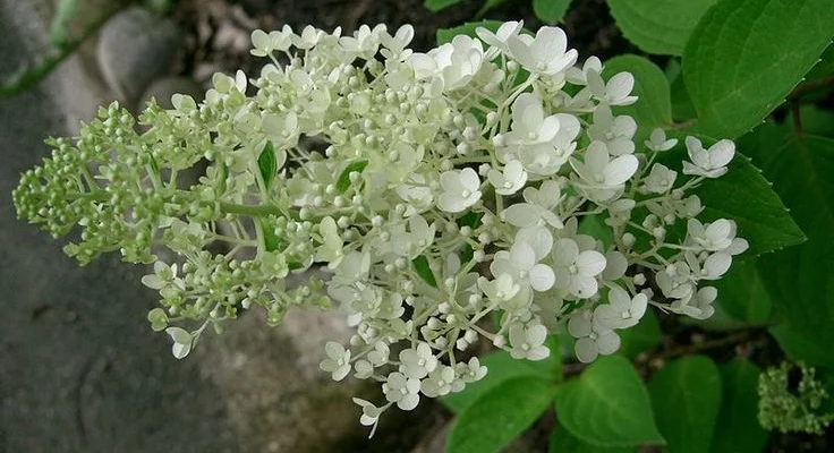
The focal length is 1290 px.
Tell me the distance from the viewpoint to the hydrangea flower cluster at 399,203. Answer in cm.
About 41.5 centimetres.
What would you say the width of the green leaf at 607,406 is, in cm?
About 4.8 centimetres.
Width across the hydrangea flower cluster at 399,203, please. Answer in cm.
About 12.9 centimetres.
How far is the green leaf at 607,406 from where the picture was taken, in cm?
About 54.0 centimetres.
longest dimension the hydrangea flower cluster at 399,203
Answer in cm.
About 23.1 centimetres.
